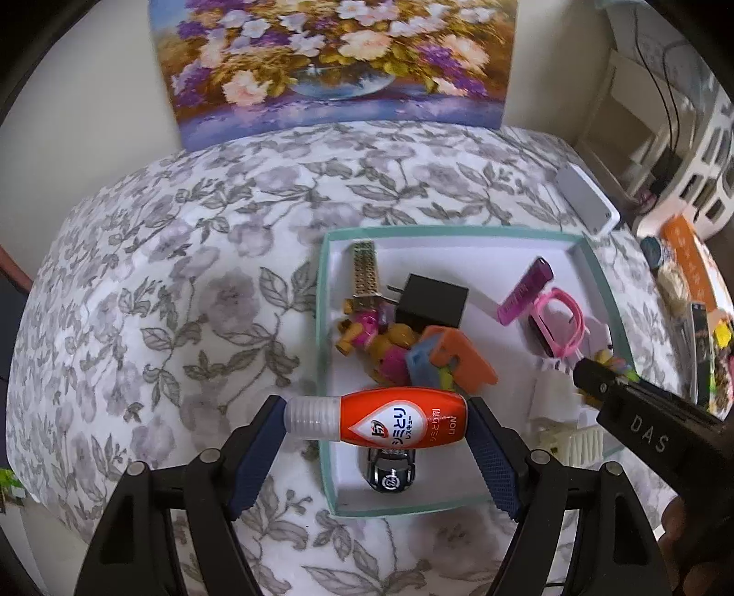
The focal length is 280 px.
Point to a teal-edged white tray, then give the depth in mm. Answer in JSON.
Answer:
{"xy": [459, 257], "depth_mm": 258}

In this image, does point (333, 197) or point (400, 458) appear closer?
point (400, 458)

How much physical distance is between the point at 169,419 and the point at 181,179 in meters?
0.374

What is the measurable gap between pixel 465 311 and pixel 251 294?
0.644 ft

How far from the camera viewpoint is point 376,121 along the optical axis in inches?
14.85

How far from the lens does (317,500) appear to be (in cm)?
17.7

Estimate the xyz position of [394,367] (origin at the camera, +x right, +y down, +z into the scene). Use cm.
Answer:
(1.5, 2.9, 18.1)

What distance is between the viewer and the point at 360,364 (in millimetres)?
218

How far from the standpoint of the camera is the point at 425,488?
0.178m

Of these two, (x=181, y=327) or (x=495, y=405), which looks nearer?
(x=495, y=405)

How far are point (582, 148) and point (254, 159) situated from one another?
669 mm

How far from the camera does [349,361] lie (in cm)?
21.9

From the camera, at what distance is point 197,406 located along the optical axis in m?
0.204

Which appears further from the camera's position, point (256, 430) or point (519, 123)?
point (519, 123)

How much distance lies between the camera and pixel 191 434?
0.636 feet

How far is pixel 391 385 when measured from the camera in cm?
20.1

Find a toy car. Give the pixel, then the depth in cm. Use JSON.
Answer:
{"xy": [390, 472], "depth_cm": 16.7}

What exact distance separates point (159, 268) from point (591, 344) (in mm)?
483

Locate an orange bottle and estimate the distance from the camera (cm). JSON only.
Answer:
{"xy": [399, 420], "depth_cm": 10.4}

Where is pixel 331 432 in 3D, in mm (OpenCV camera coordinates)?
(-16, 43, 104)
